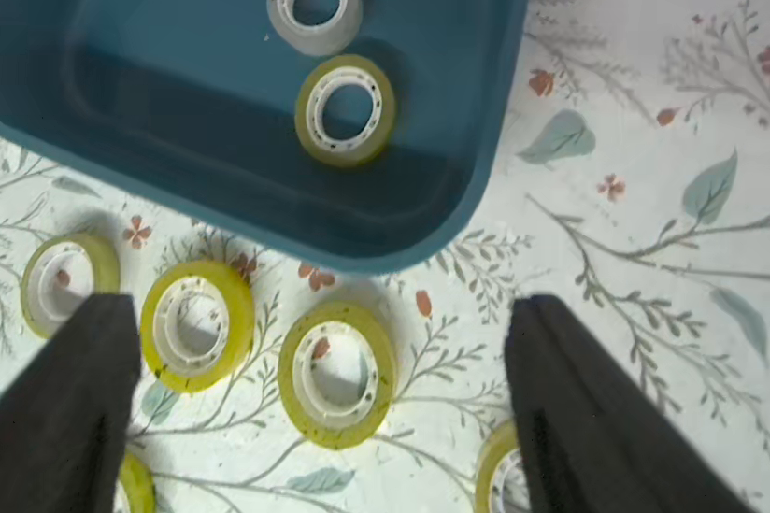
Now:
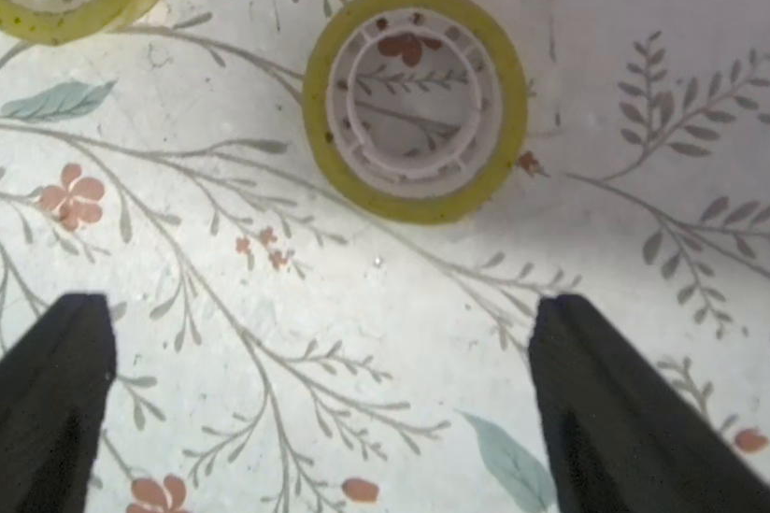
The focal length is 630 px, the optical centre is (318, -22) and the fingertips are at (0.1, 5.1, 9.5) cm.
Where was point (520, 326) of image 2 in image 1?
out of view
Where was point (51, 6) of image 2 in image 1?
[333, 424]
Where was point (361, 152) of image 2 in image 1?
out of view
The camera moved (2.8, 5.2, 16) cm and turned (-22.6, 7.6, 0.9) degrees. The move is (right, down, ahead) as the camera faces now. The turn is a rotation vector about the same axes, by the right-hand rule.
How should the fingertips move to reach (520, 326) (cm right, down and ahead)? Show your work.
Same point in image 1: out of view, so can't triangulate
Depth ≈ 14.2 cm
Right of the camera ≈ 4.6 cm
Down from the camera ≈ 7.3 cm
Offset = (right, down, depth) - fingertips = (4.6, 7.3, 14.2) - (0.1, 5.1, 9.5) = (4.5, 2.2, 4.7) cm
If I closed now, would that point be between the fingertips? no
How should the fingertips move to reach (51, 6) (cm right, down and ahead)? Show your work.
Same point in image 1: (333, 424)
Lens distortion: small
Corrected for the turn = (333, 424) rotated by (22.6, -7.6, -0.9) degrees = (257, 121)
Shift in x = 257 - 51 = 206 px
Pixels from centre = 257 - 318 = -61 px
Depth = (focal length × move right - pixels from centre × move ahead) / shift = (630 × 2.8 - (-61) × 16) / 206 = (1764 - (-976)) / 206 = 2740 / 206 = 13.3 cm
Right of the camera = (x - centre x) × depth / focal length = (51 - 318) × 13.3 / 630 = -5.6 cm
Down from the camera = (y - centre y) × depth / focal length = (6 - (-22)) × 13.3 / 630 = 0.6 cm
Offset = (right, down, depth) - fingertips = (-5.6, 0.6, 13.3) - (0.1, 5.1, 9.5) = (-5.7, -4.5, 3.8) cm
If I closed now, would that point be between the fingertips? no
